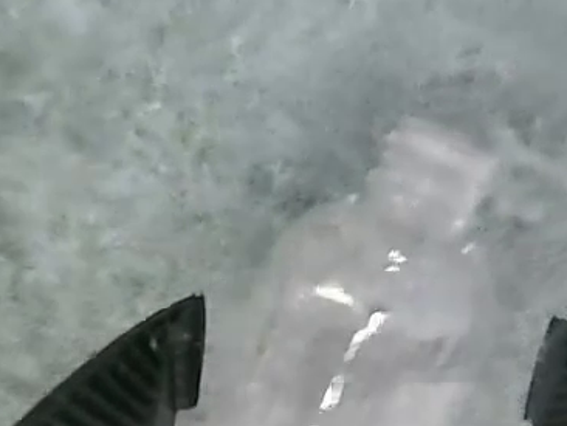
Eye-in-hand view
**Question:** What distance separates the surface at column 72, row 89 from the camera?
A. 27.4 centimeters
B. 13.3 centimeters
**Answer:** B

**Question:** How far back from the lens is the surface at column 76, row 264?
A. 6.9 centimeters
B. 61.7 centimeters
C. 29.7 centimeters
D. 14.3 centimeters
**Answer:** D

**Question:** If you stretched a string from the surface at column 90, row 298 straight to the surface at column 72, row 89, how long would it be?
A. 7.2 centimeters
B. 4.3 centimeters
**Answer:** B

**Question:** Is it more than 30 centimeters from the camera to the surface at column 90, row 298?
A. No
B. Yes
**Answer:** A

